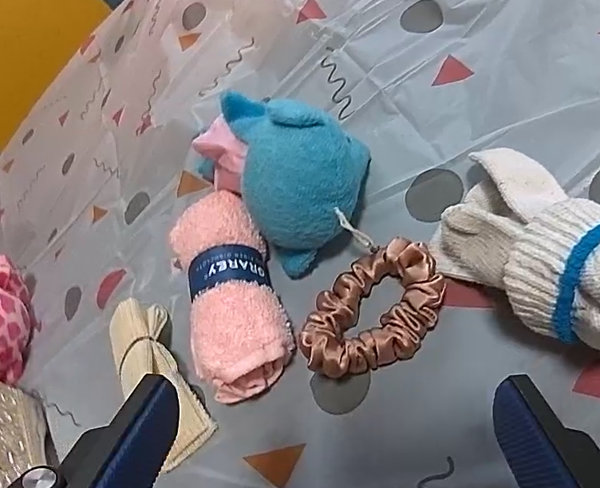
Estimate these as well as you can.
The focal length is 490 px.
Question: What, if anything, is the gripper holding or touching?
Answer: Nothing; the gripper is empty.

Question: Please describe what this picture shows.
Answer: The picture shows several soft items, including a blue plush toy, a rolled pink towel, a brown satin scrunchie and a bundle of white knitted gloves, laid out in front of a gripper.

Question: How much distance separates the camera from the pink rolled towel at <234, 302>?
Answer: 23.7 centimetres

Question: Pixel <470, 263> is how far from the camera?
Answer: 18.6 centimetres

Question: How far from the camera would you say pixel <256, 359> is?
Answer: 21.9 centimetres

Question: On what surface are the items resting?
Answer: A grey plastic sheet with printed shapes.

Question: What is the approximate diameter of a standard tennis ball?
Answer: A standard tennis ball is approximately 6.7 centimetres in diameter.

